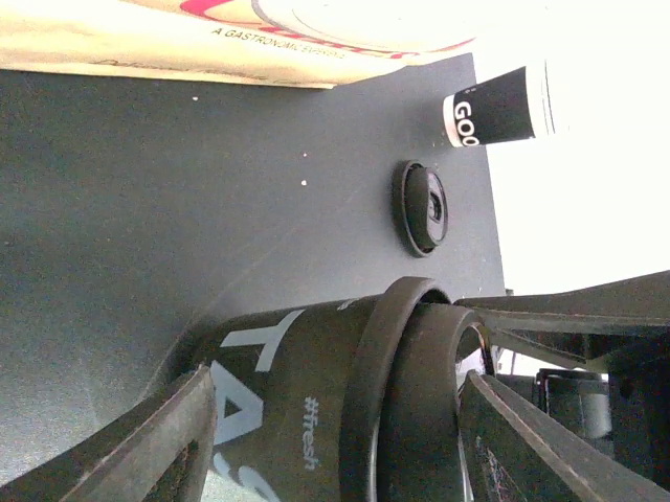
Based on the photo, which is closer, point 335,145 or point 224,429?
point 224,429

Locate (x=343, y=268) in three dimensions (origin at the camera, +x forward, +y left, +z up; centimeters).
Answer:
(26.8, -0.5, -0.9)

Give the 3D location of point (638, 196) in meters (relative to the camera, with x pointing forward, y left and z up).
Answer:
(0.609, -0.453, 0.087)

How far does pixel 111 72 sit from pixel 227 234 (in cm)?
7.7

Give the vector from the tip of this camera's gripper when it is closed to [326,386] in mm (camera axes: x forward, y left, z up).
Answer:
(11, 3, -1)

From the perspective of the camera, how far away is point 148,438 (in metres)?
0.06

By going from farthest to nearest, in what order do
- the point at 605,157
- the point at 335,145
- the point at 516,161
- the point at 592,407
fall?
the point at 516,161, the point at 605,157, the point at 592,407, the point at 335,145

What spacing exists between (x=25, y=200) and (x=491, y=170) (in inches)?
27.54

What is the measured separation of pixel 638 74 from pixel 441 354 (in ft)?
2.25

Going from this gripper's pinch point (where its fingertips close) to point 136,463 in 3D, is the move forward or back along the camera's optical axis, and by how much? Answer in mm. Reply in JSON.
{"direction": "back", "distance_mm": 34}

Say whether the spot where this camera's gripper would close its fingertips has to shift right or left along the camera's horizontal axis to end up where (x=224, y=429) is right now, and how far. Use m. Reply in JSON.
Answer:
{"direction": "left", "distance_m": 0.035}

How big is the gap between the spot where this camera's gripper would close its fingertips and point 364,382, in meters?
0.007

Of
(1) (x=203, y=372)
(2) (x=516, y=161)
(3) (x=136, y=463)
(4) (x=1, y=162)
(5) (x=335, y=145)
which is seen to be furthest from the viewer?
(2) (x=516, y=161)

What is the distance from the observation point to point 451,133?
0.48m

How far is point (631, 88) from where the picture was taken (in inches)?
23.14

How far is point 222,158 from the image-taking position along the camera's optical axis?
19.0 centimetres

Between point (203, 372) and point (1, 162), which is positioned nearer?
point (203, 372)

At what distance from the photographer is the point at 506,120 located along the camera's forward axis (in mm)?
443

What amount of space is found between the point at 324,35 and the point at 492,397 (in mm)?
129

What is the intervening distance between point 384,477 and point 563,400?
0.37 m

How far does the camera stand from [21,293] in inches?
4.71

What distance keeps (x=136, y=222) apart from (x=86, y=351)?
0.05 meters

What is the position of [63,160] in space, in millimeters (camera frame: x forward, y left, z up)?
(132, 89, 30)

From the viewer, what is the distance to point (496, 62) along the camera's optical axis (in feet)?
2.20

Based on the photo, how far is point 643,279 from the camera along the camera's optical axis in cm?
12.3

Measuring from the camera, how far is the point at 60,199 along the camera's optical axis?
131 millimetres

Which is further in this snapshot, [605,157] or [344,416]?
[605,157]
